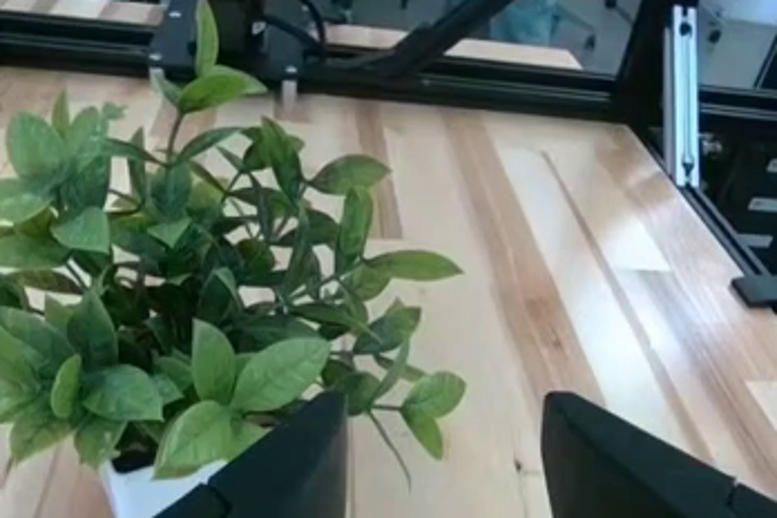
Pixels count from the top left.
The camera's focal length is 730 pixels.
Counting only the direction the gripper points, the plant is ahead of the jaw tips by 0.089 m.
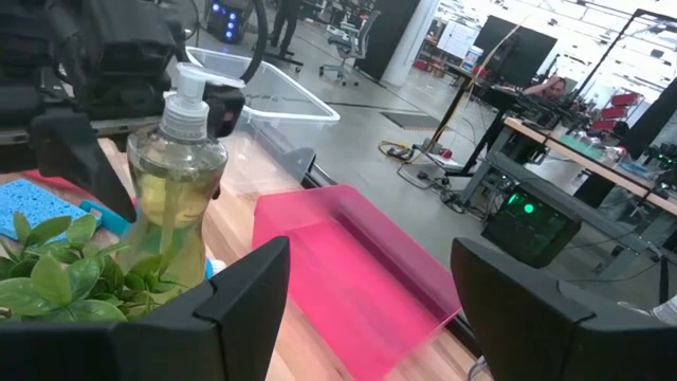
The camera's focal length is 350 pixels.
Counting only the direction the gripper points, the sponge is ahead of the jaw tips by 0.249 m.
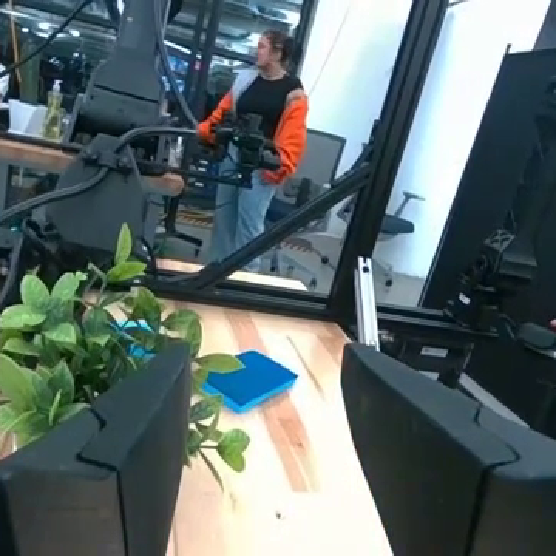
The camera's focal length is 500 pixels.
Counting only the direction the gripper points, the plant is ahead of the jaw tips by 0.119 m.
